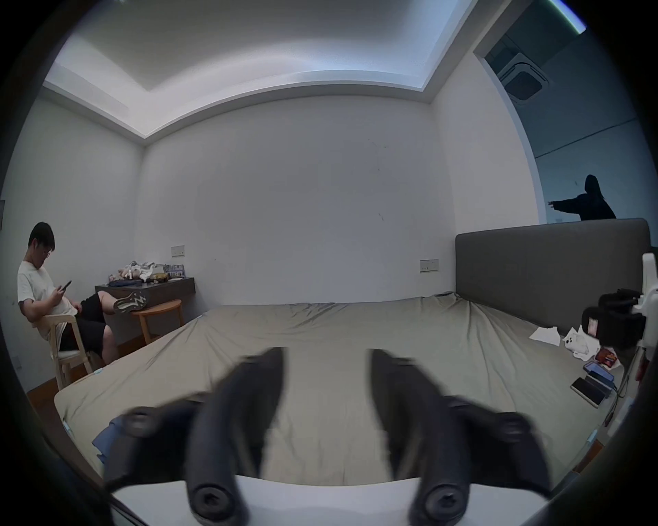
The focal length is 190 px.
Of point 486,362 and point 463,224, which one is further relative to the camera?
point 463,224

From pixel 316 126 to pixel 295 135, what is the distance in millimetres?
194

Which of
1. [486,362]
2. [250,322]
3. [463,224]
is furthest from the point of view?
[463,224]

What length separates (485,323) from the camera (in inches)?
30.79

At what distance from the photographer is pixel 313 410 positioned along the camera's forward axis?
419 millimetres

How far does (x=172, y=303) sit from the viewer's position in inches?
42.57

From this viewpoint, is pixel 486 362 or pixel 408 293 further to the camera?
pixel 408 293

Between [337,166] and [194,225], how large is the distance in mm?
1330

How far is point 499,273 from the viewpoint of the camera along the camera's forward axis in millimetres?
898

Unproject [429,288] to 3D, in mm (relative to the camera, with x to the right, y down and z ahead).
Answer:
(829, 205, 1470)

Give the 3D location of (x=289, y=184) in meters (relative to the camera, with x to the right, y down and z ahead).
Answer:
(-0.316, -0.622, 1.428)

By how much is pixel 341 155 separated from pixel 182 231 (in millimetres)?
1554

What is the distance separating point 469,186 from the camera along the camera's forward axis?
1177 millimetres

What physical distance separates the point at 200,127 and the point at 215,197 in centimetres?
88.0

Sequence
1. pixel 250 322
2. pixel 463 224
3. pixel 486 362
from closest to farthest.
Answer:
pixel 486 362
pixel 250 322
pixel 463 224

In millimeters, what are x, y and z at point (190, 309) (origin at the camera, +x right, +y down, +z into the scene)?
(-1306, 422, 1498)

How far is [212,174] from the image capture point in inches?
55.64

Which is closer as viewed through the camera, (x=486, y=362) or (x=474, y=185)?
(x=486, y=362)

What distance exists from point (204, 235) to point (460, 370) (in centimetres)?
189.5

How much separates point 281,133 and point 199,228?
109.1 centimetres

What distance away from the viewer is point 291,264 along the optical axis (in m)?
1.468

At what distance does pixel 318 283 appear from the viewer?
4.840 feet

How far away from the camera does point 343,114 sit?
1385 mm
